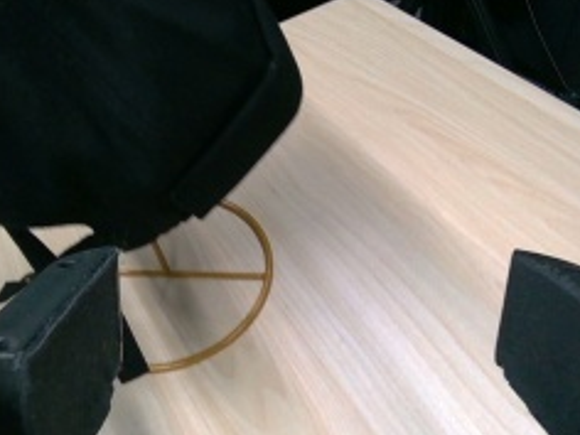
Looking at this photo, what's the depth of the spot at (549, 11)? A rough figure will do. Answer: Approx. 1.28 metres
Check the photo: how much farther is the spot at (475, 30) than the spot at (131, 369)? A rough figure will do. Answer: Approx. 1.04 metres
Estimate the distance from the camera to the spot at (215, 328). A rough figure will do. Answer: Approx. 0.36 metres
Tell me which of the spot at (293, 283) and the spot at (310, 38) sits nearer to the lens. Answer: The spot at (293, 283)
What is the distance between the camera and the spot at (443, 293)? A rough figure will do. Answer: Approx. 0.36 metres
